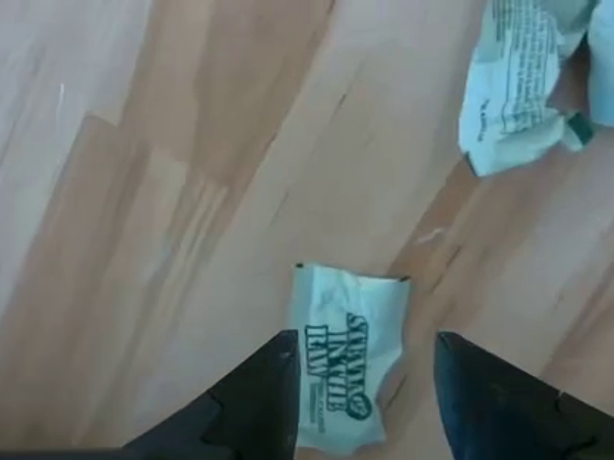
- I'm trying to aim at the pale green packet at (345, 306) — tell me the sideways and up/down shift. Use cm.
- 0.5 centimeters left; 0.1 centimeters up
- By how much should the gripper move forward to bring its tips level with the pale green packet at (345, 306)?
Options: 1.1 centimeters | 2.3 centimeters
- 2.3 centimeters
